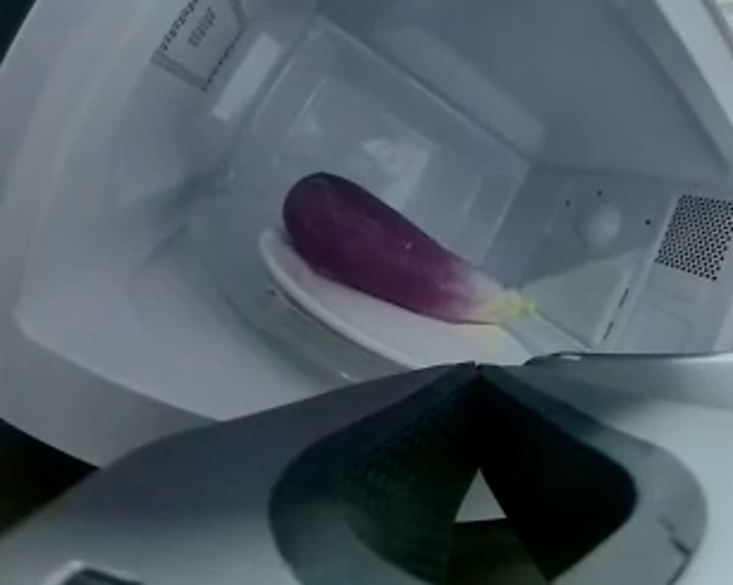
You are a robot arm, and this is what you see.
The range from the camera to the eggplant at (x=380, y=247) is 17.3 centimetres.
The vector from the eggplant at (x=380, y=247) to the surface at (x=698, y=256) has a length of 20.3 centimetres.
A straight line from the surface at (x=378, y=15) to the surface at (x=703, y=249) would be 29.2 centimetres long.
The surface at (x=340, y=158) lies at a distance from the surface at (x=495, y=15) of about 20.8 centimetres.
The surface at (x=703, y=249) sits 16.5 centimetres from the camera.
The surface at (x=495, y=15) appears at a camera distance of 14.2 centimetres.
